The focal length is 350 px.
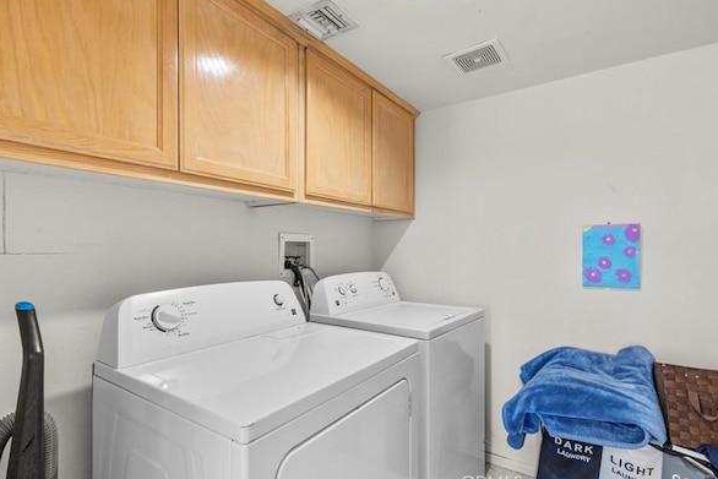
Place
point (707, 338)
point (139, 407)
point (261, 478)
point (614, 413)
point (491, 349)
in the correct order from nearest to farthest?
point (261, 478)
point (139, 407)
point (614, 413)
point (707, 338)
point (491, 349)

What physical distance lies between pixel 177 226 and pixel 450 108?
1.80 meters

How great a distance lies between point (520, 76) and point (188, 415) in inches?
84.0

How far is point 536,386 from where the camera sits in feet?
4.53

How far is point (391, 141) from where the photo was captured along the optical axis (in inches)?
86.0

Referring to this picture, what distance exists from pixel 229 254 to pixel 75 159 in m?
0.82

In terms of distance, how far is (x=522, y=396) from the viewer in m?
1.39

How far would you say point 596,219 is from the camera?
1.86 m

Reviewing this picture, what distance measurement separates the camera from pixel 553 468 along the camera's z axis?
1.43m

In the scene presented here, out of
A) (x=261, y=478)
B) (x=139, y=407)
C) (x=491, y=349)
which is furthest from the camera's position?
(x=491, y=349)

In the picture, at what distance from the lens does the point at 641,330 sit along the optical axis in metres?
1.76

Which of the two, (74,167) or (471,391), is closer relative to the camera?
(74,167)

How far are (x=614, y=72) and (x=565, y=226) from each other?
0.84 metres

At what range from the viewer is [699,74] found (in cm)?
162

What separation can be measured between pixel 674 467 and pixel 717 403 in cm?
27

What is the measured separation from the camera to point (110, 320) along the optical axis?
44.9 inches

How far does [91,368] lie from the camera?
49.0 inches

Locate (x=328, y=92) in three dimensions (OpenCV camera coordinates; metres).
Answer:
(-0.14, -0.71, 1.68)

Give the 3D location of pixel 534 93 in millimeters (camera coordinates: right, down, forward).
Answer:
(1034, -858, 2028)

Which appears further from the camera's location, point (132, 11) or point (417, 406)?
point (417, 406)

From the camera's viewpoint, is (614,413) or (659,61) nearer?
(614,413)

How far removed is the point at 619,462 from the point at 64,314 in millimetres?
2027

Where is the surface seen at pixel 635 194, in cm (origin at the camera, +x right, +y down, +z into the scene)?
(141, -23, 176)
